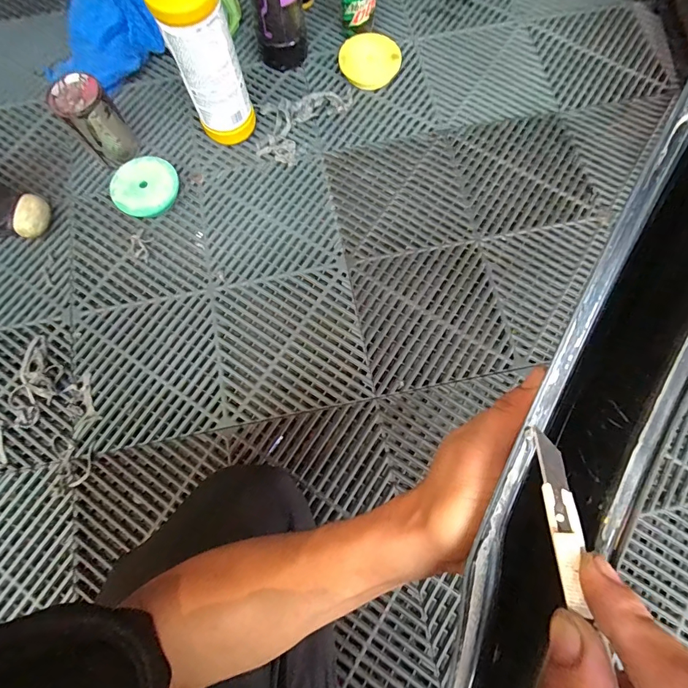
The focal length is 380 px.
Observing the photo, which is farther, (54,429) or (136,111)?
(136,111)

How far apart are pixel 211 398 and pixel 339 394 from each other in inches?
6.69

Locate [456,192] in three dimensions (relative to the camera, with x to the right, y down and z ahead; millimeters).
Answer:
(171, -230, 585)

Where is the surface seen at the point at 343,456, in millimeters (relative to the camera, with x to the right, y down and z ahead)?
(0, 144, 493)

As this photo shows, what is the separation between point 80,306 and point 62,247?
0.104 metres

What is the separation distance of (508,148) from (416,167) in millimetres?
149

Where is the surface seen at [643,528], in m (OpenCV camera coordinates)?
(0.361, 0.223, 0.464)

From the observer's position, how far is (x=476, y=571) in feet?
0.580

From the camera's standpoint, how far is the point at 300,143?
24.01 inches

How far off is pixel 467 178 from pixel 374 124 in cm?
17.5

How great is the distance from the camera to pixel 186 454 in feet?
1.619

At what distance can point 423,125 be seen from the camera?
61.6 cm

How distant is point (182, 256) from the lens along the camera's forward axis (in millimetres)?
578

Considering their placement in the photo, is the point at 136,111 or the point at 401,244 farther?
the point at 136,111

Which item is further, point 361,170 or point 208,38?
point 361,170

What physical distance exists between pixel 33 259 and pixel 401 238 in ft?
1.784

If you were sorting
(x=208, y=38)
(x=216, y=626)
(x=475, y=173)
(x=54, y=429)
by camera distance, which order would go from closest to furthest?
(x=216, y=626) → (x=208, y=38) → (x=54, y=429) → (x=475, y=173)

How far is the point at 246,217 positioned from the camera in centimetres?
58.2

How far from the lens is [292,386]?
20.36 inches

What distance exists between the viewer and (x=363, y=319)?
0.539m

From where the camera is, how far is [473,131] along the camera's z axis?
61.2 cm

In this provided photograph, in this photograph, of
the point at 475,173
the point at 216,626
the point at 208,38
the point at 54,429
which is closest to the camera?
the point at 216,626

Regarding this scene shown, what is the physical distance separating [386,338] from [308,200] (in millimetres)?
245
